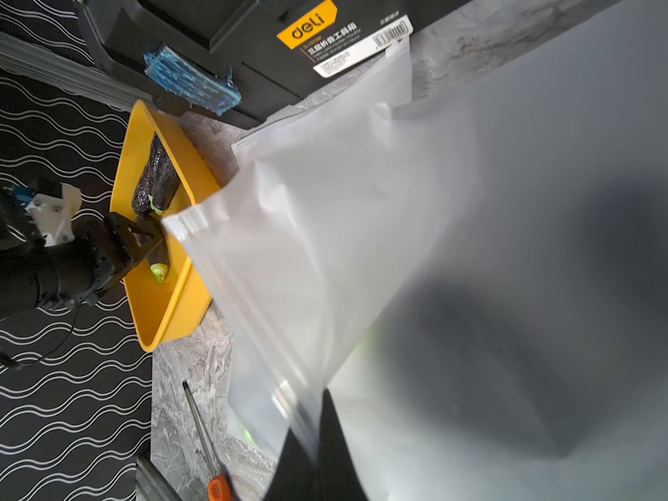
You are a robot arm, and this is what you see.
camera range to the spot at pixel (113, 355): 55 cm
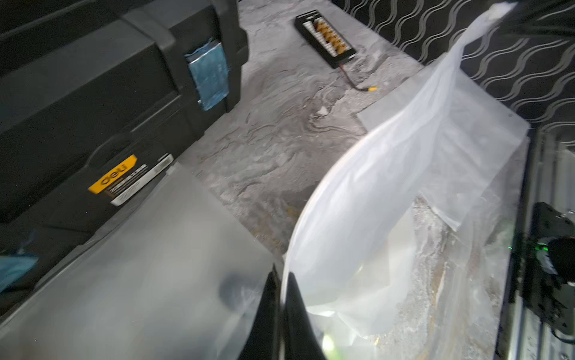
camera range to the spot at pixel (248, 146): 33 cm
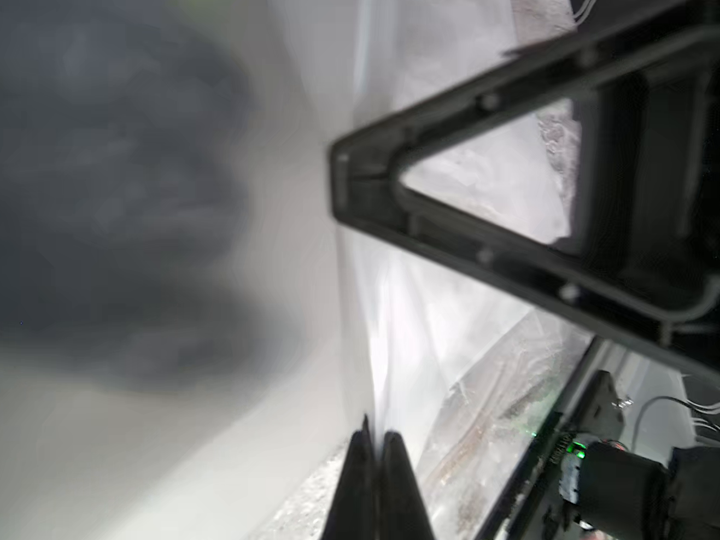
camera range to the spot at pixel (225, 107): 16 cm
